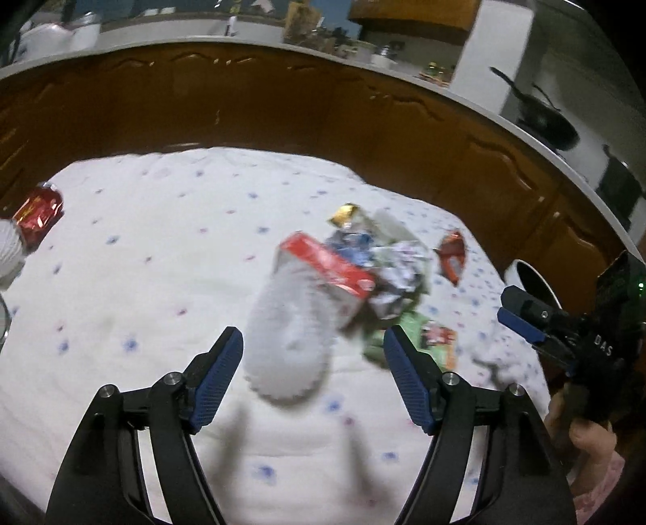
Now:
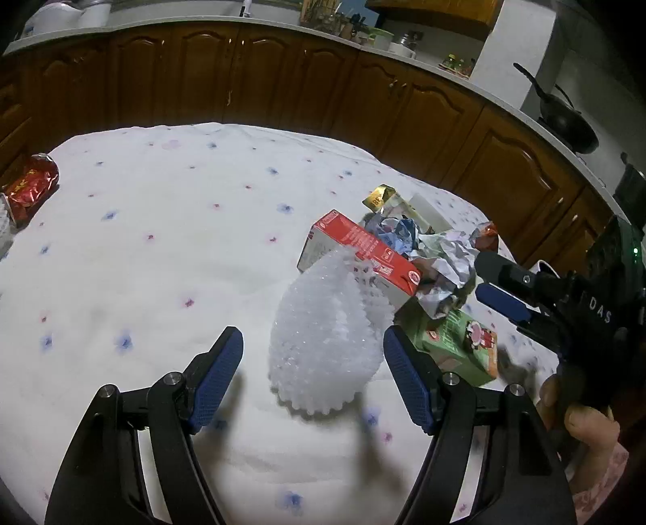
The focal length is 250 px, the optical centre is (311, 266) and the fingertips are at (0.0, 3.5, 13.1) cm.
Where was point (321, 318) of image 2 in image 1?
[283, 322]
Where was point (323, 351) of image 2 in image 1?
[285, 348]
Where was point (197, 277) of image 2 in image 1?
[188, 291]
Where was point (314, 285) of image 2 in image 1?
[277, 295]
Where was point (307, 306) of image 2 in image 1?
[272, 312]
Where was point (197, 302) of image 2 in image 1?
[188, 311]
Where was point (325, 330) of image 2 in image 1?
[286, 331]
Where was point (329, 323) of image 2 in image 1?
[289, 326]
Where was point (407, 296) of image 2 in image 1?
[361, 300]
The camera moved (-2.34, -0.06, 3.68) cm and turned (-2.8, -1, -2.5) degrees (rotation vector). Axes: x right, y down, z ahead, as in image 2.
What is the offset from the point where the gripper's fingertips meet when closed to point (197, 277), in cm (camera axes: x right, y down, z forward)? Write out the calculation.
Match in image 1: (188, 291)
Lens distortion: small
Corrected for the turn = (188, 291) rotated by (2.8, 1, 2.5) degrees = (193, 273)
Shift in x = 193 - 197 = -4 px, too small to triangulate
Estimated depth ≈ 17.1 cm
Right of the camera ≈ -8.4 cm
Down from the camera ≈ 0.8 cm
Offset = (right, down, depth) - fingertips = (-8.4, 0.8, 17.1) - (0.0, 3.5, 13.1) = (-8.4, -2.7, 4.0) cm
Is that point where the fingertips would close? no
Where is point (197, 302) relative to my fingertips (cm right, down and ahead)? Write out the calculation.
Match in image 1: (188, 311)
Lens distortion: too large to triangulate
Estimated depth ≈ 15.8 cm
Right of the camera ≈ -7.8 cm
Down from the camera ≈ 2.5 cm
Offset = (right, down, depth) - fingertips = (-7.8, 2.5, 15.8) - (0.0, 3.5, 13.1) = (-7.8, -1.0, 2.7) cm
Is that point where the fingertips would close? no
